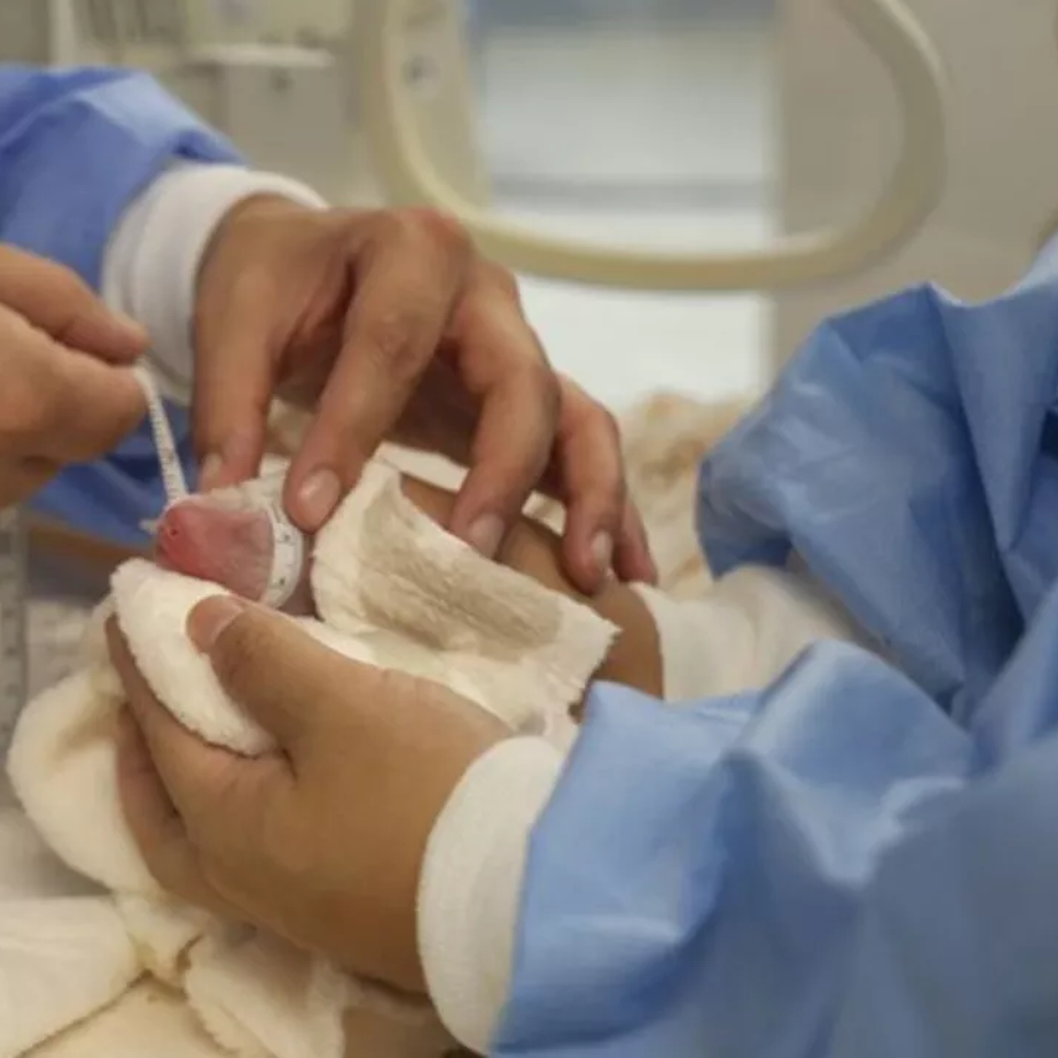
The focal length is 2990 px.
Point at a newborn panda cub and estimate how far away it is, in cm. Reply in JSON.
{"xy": [284, 563], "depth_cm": 85.0}
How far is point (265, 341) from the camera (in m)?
0.93
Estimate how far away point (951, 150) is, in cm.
119.1
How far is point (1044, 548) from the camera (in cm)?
84.6
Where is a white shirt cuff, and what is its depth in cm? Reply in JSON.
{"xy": [479, 883], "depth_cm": 70.9}
